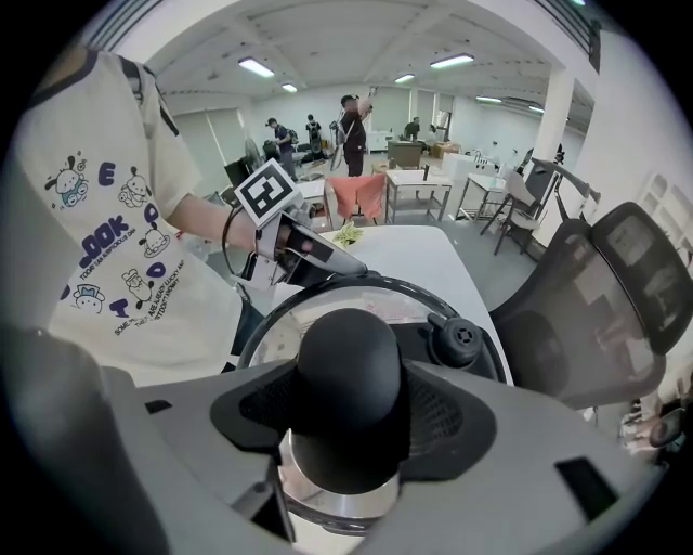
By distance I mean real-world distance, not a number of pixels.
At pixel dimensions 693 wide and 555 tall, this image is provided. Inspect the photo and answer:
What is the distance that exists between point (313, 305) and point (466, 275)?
45.9 cm

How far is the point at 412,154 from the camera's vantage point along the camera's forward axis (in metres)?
3.311

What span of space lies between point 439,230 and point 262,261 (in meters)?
0.602

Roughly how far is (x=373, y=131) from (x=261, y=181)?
237.85 inches

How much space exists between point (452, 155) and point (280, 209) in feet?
15.596

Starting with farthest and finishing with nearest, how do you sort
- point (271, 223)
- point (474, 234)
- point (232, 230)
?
point (474, 234), point (232, 230), point (271, 223)

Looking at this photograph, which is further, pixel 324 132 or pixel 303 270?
pixel 324 132

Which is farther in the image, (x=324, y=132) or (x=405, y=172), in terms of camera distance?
(x=324, y=132)

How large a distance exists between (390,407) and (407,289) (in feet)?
0.393

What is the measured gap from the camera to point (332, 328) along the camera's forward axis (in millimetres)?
100

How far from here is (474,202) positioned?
7.482 feet

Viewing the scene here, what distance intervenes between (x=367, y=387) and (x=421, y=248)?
51.2 cm

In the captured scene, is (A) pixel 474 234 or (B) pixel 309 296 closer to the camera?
(B) pixel 309 296

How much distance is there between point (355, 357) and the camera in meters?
0.090

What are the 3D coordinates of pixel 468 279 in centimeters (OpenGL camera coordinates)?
(34.3, 0.0, -42.1)

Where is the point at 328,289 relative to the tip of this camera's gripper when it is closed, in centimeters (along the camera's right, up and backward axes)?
(-1.8, 4.1, -7.6)

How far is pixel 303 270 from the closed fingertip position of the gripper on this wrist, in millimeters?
149

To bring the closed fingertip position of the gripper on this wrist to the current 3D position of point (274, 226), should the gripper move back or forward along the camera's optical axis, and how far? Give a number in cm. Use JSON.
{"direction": "forward", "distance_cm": 5.5}

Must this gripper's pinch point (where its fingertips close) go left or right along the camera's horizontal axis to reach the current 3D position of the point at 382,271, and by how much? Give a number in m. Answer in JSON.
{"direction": "right", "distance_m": 0.098}

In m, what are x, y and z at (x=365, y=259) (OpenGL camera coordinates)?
(0.044, 0.060, -0.497)

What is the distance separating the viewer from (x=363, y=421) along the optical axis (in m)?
0.073

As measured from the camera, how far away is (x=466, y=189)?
1.973m

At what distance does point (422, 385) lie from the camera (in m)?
0.076

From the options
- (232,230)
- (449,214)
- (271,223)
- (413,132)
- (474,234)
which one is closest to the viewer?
(271,223)

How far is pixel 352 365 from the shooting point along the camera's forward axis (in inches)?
3.42

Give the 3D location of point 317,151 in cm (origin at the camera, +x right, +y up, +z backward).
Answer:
(-108.2, 414.5, -446.4)

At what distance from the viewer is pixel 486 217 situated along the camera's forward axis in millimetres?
1934
